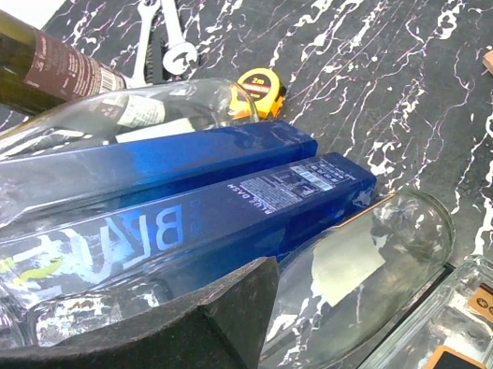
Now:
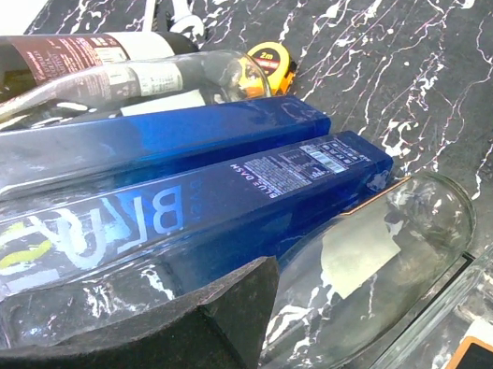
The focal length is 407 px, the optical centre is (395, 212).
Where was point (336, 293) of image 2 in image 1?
[325, 303]
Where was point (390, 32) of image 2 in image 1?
[374, 59]
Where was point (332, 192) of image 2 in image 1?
[320, 210]
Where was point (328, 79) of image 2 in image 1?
[316, 103]
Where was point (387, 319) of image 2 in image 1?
[372, 326]
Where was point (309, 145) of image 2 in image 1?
[298, 166]
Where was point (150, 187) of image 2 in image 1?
[152, 206]
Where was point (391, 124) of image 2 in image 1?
[376, 145]
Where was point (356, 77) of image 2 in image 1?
[343, 100]
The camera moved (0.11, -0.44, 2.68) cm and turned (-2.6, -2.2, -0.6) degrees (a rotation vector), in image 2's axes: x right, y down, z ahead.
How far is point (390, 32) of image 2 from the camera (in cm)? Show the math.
Match in image 1: (374, 59)
Lens distortion: small
Corrected for the turn = (374, 59) rotated by (2.6, 2.2, 0.6) degrees = (391, 38)
Shift in y = 38 - 32 = 6 px, too small to triangulate
Depth by eye ≈ 45.5 cm
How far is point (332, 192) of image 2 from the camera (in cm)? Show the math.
Match in image 1: (320, 210)
Lens distortion: small
Corrected for the turn = (320, 210) rotated by (2.6, 2.2, 0.6) degrees = (336, 191)
Shift in x = 336 - 332 = 4 px, too small to triangulate
Depth by eye ≈ 31.4 cm
